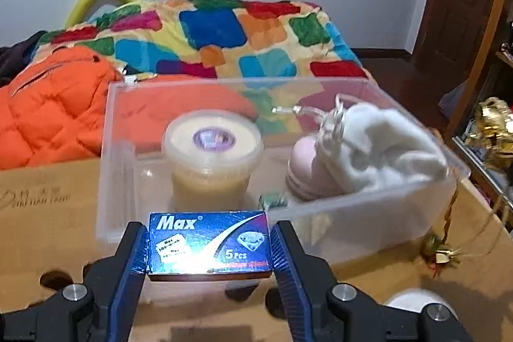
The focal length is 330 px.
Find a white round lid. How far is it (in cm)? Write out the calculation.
Position in the image: (209, 141)
Opposite edges: (163, 142), (262, 142)
Size in the image = 262 - 163 = 99 px
Physical size: about 6.7 cm
Depth = focal length * physical size / size in the image = 330 * 6.7 / 99 = 22.3 cm
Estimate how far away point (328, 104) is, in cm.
31.3
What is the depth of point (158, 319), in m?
0.179
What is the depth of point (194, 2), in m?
0.882
